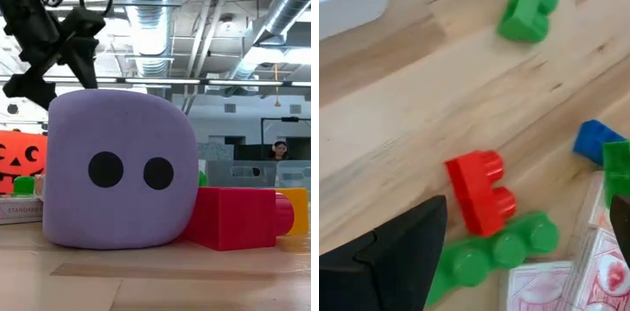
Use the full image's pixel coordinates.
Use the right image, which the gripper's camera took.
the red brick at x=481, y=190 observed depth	21 centimeters
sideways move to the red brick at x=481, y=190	left by 3 centimeters
